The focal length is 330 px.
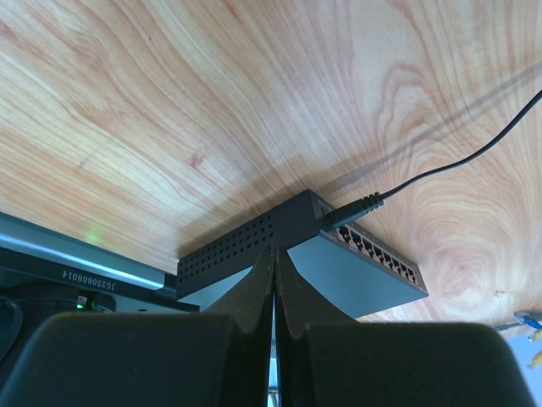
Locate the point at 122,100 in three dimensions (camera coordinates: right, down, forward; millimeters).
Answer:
(-49, -33, 104)

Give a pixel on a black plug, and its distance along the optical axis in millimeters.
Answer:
(343, 213), 151 millimeters

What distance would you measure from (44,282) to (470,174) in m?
0.237

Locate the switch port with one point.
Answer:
(367, 248)

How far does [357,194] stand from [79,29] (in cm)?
13.0

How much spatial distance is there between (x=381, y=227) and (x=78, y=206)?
0.533ft

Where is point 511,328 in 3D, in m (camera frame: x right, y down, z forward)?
(0.421, 0.220, 0.587)

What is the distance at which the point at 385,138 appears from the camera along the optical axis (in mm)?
134

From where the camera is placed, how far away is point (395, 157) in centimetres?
14.6

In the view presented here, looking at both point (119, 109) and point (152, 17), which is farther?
point (119, 109)

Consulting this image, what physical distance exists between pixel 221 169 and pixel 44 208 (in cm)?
8.2

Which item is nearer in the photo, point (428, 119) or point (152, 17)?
point (152, 17)

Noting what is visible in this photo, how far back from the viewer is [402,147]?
14.0 cm

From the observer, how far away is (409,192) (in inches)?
6.74

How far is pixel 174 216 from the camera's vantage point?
0.163 meters

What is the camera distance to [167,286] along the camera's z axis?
234 mm

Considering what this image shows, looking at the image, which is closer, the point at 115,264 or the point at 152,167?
the point at 152,167

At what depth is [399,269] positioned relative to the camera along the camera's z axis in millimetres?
221

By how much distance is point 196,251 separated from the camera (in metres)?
0.195
